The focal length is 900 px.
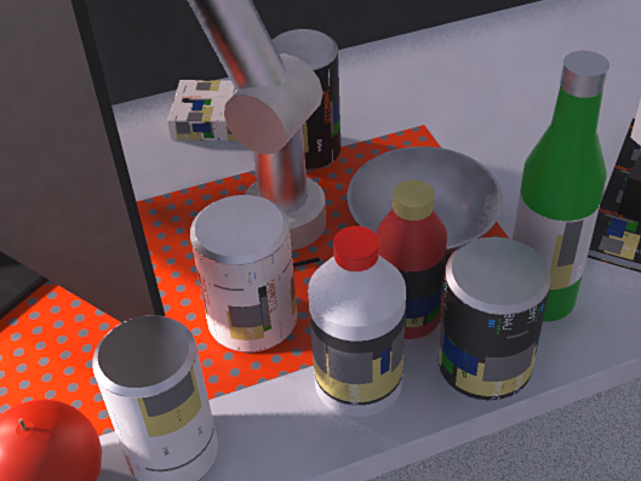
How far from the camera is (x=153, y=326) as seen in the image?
0.591 meters

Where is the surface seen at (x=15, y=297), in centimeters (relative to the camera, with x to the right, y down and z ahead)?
(-25.7, 4.8, 76.6)

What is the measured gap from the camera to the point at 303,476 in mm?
644

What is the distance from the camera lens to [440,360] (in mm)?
693

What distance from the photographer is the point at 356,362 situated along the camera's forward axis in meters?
0.630

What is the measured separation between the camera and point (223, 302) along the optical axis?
0.683 meters

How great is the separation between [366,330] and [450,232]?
230 millimetres

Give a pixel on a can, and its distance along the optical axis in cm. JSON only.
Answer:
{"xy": [245, 272], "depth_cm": 65.5}

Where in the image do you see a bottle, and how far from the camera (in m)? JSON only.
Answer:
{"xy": [358, 326], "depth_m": 0.603}

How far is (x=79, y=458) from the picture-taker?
59.7cm

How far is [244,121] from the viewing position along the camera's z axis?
0.717 metres

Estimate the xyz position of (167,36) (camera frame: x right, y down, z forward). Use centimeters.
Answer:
(-19.6, -26.2, 117.0)

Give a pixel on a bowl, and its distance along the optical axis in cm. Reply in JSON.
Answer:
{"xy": [451, 179], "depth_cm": 84.2}

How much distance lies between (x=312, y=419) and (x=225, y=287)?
11.9 centimetres

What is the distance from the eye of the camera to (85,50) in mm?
462
